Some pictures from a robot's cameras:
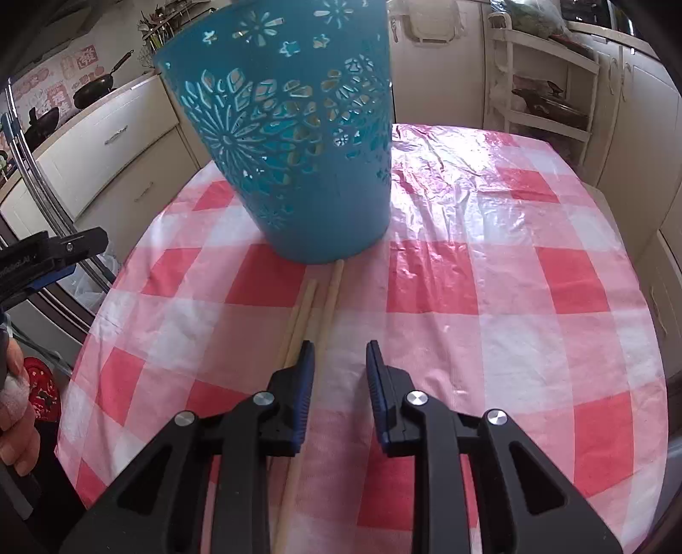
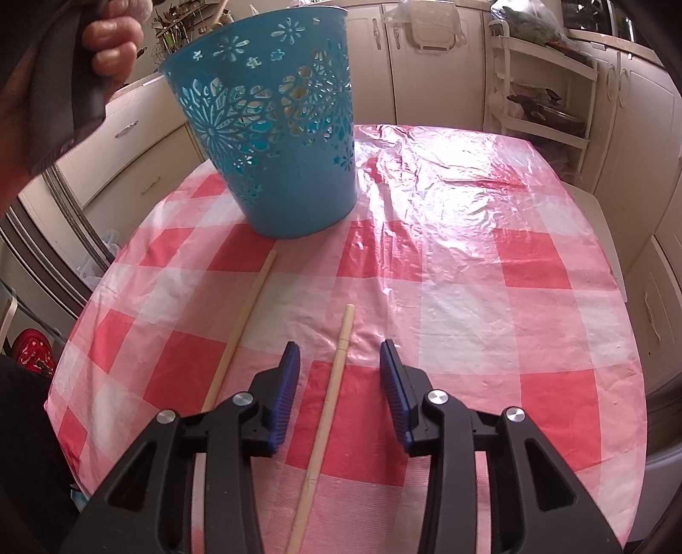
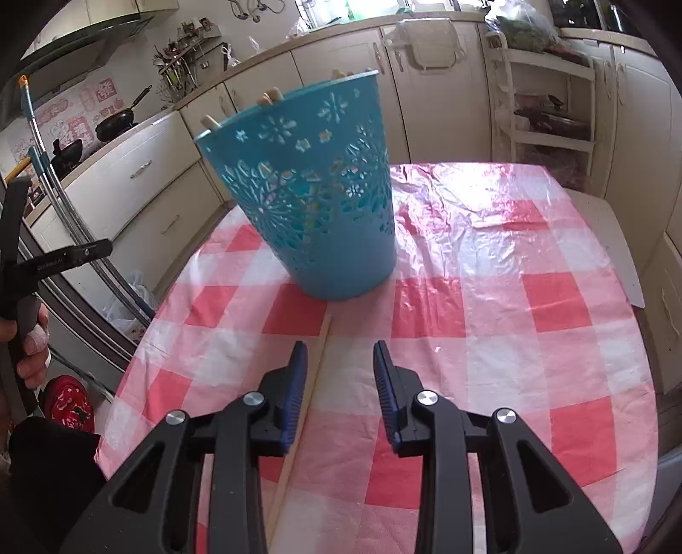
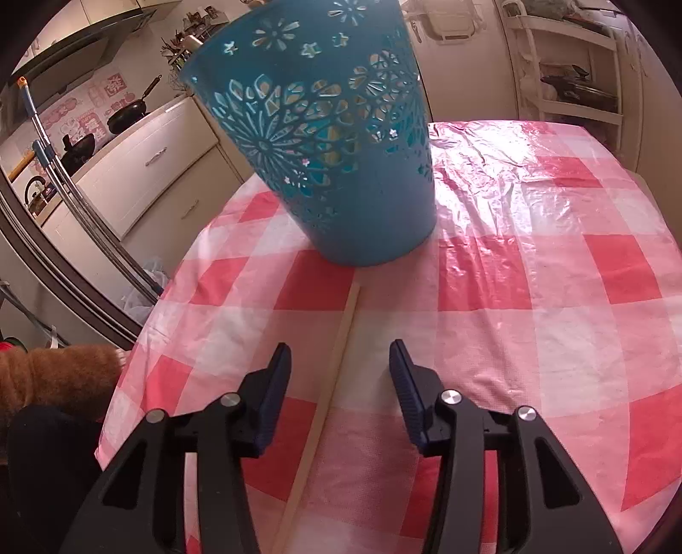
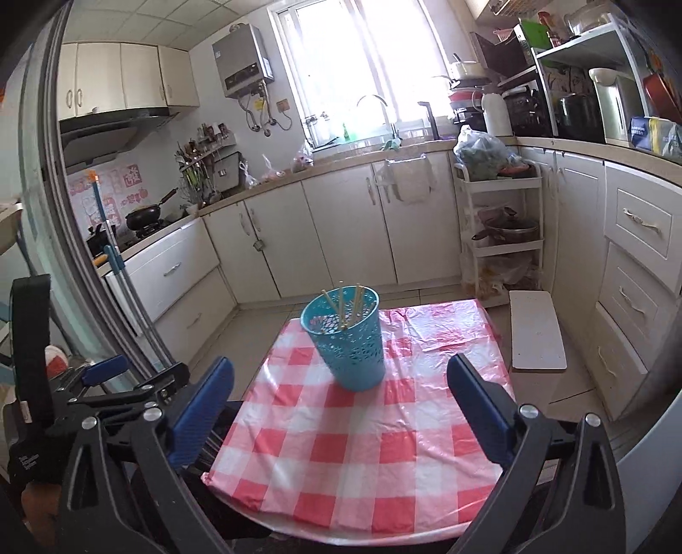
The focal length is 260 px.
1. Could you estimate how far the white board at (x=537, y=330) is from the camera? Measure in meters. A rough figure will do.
0.61 m
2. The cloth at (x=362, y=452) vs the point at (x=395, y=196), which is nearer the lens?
The cloth at (x=362, y=452)
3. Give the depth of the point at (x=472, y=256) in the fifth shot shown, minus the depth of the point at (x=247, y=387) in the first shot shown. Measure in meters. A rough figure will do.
0.95 m
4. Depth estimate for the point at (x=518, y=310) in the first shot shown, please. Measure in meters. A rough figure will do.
0.13 m
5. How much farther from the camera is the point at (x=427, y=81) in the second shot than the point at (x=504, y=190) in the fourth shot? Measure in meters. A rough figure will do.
0.57 m
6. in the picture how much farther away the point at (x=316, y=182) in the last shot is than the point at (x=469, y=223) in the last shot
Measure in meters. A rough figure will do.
0.22 m
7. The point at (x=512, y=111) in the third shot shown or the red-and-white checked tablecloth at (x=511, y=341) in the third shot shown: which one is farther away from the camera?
The point at (x=512, y=111) in the third shot shown
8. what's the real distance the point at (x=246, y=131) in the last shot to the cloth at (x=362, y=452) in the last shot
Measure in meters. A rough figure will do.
2.06 m
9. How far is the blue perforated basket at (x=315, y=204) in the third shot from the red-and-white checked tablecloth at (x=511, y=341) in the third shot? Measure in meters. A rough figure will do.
0.16 m
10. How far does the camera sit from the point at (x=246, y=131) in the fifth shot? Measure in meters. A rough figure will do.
1.64 m
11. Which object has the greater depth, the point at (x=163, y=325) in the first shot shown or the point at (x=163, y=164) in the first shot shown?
The point at (x=163, y=164) in the first shot shown
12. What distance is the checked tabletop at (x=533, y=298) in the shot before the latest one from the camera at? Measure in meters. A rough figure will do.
0.11 m
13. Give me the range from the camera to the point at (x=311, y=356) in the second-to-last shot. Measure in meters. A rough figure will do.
0.15 m
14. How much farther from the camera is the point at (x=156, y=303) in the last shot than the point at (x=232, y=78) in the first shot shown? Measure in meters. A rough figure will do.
1.01 m
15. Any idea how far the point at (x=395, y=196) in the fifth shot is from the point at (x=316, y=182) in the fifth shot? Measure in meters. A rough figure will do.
0.40 m
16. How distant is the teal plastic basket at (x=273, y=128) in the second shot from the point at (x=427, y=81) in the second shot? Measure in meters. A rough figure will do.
0.99 m
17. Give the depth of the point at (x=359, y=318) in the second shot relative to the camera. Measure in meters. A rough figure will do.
0.15 m
